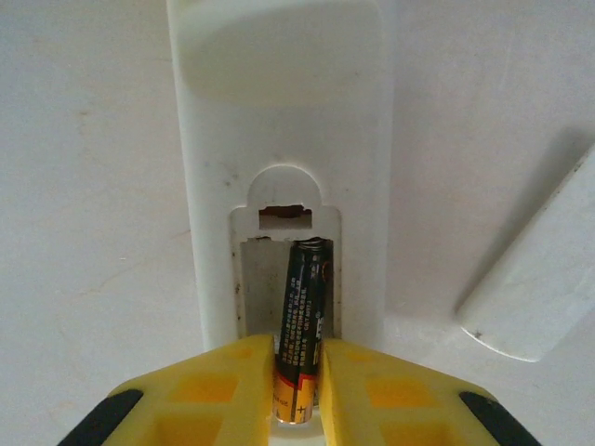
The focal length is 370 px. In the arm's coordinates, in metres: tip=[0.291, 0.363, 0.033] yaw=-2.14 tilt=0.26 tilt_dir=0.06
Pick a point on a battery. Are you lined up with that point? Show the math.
Battery: at (306, 297)
Going straight down, the gripper lands at: (300, 353)
Offset right in the image ~ 0.001 m
Offset up in the image ~ 0.019 m
Image right, in the arm's axes = (cos(yaw), sin(yaw)) = (cos(-2.14), sin(-2.14)) = (-0.539, -0.842)
Image up, in the arm's axes = (-sin(yaw), cos(yaw)) = (0.842, -0.539)
Move = offset right * image right + offset up * image up = 0.001 * (-0.539, -0.842) + 0.019 * (0.842, -0.539) = (0.015, -0.011) m
Target = tip + move = (0.291, 0.363) + (0.015, -0.011) = (0.306, 0.352) m
Distance to move = sqrt(0.015**2 + (-0.011)**2) = 0.019 m
Lined up (within 0.02 m)? 0.019 < 0.02, so yes
